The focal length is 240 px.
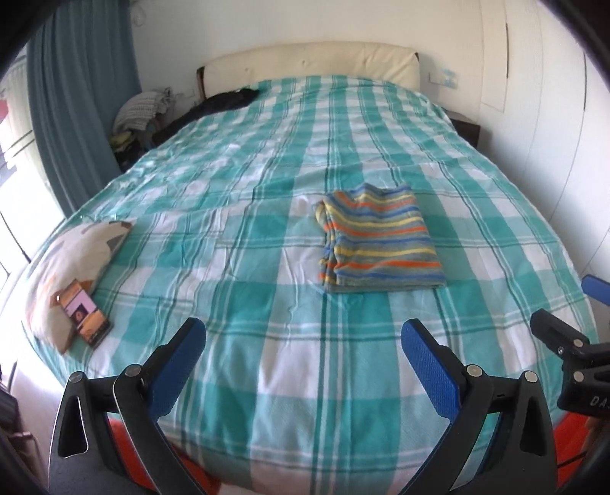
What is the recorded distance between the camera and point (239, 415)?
0.23 meters

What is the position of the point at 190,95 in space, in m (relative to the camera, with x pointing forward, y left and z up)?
(1.635, 1.032, 1.470)

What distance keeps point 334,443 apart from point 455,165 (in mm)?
783

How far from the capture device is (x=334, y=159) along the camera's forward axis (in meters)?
0.67

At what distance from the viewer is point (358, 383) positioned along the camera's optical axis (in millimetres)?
247

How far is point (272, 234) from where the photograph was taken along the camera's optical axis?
448 millimetres

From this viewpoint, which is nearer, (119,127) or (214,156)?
(214,156)

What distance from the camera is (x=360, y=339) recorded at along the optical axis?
0.947 feet

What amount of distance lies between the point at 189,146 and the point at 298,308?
1.11 m

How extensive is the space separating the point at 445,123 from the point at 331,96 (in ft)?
2.31

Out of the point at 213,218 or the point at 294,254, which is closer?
the point at 294,254

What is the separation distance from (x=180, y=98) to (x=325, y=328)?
2384 millimetres

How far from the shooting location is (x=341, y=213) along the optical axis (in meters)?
0.44

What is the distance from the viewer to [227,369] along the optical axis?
0.895 feet

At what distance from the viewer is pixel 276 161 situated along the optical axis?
689 millimetres

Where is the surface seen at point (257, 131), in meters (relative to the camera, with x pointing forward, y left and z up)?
(1.018, 0.216, 0.588)

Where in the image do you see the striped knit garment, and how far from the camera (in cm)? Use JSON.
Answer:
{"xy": [379, 238], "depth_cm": 39.7}

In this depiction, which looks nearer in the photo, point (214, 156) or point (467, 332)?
point (467, 332)

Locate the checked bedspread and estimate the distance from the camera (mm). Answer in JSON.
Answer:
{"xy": [267, 381], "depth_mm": 261}
